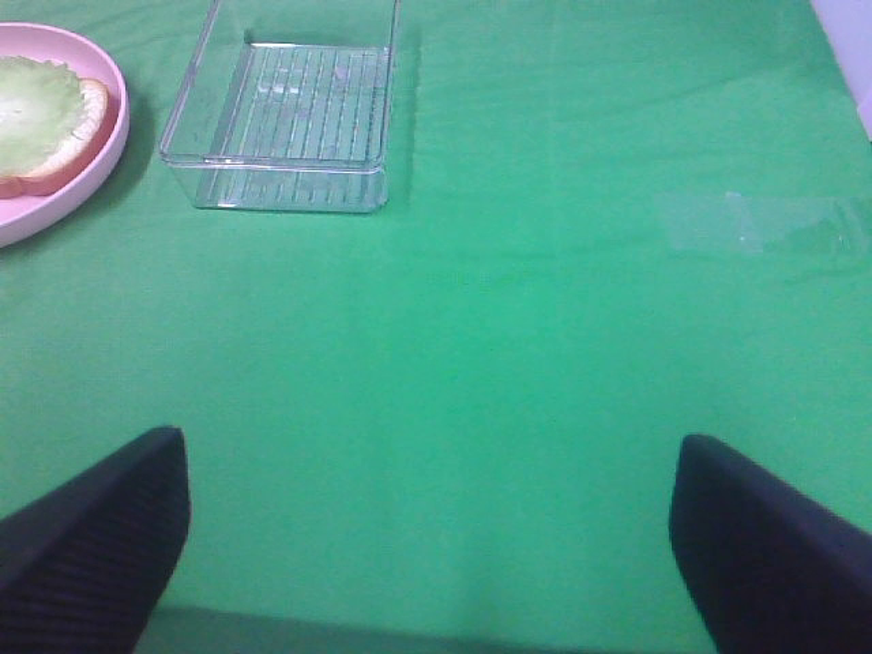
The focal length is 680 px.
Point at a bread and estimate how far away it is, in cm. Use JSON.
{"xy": [76, 150], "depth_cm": 42.7}
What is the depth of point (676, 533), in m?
0.12
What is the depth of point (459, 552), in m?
0.31
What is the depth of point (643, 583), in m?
0.31
